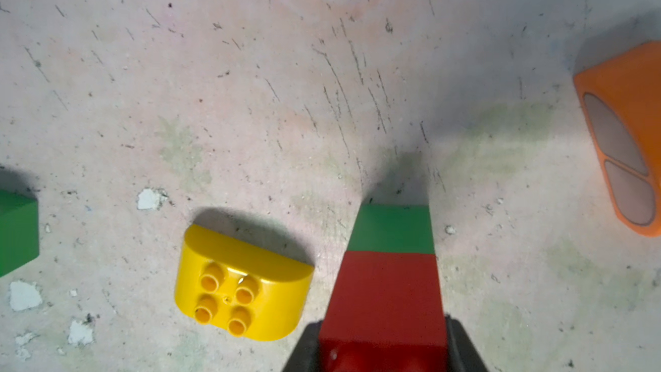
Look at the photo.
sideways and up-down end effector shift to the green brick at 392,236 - 0.6 centimeters to the right, 0.1 centimeters up
